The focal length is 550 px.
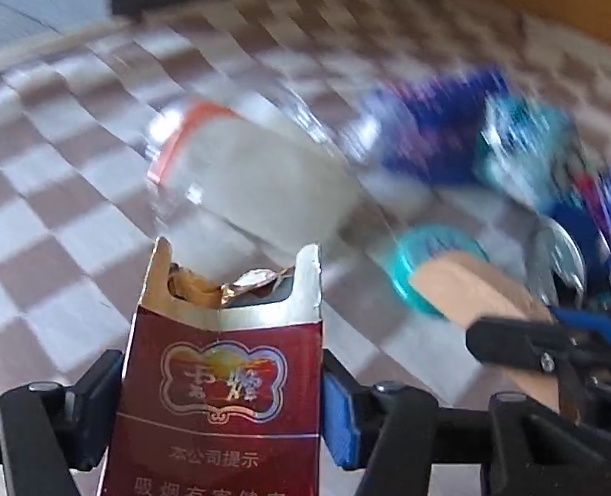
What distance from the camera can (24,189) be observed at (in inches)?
11.42

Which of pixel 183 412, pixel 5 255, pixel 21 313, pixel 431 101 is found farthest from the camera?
pixel 431 101

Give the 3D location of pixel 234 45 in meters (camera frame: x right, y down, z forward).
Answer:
(-0.057, -0.175, 0.452)

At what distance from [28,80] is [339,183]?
256 millimetres

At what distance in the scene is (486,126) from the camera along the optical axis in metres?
0.321

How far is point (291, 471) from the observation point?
0.117m

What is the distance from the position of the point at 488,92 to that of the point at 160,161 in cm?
21.1

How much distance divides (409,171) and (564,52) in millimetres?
324

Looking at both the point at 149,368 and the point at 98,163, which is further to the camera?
the point at 98,163

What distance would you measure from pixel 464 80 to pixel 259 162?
16.0cm

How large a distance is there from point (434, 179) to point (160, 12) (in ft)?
0.992

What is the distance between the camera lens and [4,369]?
204 mm

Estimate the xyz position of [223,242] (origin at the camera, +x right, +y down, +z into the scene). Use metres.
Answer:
(-0.041, -0.003, 0.276)

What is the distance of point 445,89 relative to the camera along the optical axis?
0.332 m

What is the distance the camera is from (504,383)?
227 millimetres

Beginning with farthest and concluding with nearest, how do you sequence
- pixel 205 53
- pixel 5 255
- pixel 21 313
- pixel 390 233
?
1. pixel 205 53
2. pixel 390 233
3. pixel 5 255
4. pixel 21 313

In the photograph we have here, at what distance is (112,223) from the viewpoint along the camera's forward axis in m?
0.278

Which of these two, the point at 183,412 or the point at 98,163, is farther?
the point at 98,163

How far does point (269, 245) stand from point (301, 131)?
6.4 cm

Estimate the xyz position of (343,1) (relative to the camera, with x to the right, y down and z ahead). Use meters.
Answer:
(0.048, -0.266, 0.561)

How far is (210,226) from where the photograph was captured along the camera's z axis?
11.18 inches

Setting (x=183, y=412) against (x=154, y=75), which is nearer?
(x=183, y=412)

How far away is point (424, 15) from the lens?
0.564 meters
